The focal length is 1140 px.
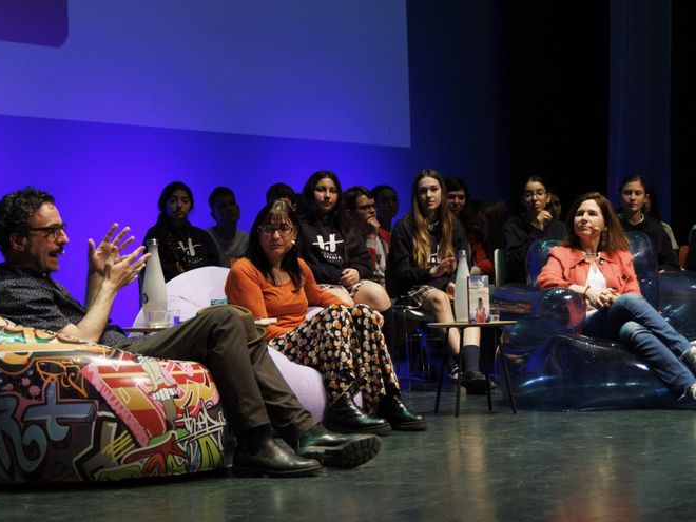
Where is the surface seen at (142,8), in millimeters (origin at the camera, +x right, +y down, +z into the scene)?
(-1308, -1608, 7220)

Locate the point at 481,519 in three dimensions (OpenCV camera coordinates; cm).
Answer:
(32, 62, 274)

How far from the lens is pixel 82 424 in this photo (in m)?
3.29

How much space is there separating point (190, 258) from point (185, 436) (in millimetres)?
3309

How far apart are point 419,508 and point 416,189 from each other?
365 cm

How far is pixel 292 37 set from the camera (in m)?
8.07

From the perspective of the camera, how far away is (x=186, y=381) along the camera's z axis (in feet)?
11.3

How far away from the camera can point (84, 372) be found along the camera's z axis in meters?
3.32

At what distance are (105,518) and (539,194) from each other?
4681mm

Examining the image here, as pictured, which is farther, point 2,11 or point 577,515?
point 2,11

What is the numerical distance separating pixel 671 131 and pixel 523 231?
9.56ft

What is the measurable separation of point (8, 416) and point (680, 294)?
3682mm

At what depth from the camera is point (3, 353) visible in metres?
3.32

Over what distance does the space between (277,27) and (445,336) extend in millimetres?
2999

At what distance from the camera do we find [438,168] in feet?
30.6

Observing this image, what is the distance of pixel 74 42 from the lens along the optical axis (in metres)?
6.88

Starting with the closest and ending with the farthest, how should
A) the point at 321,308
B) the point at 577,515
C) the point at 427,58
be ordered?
the point at 577,515, the point at 321,308, the point at 427,58

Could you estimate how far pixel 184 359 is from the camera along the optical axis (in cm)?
356

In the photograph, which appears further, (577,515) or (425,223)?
(425,223)

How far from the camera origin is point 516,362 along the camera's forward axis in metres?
5.43

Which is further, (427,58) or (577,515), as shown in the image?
(427,58)

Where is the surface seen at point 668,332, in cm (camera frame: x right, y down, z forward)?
(146, 33, 524)

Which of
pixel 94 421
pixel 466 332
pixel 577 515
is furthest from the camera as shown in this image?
pixel 466 332
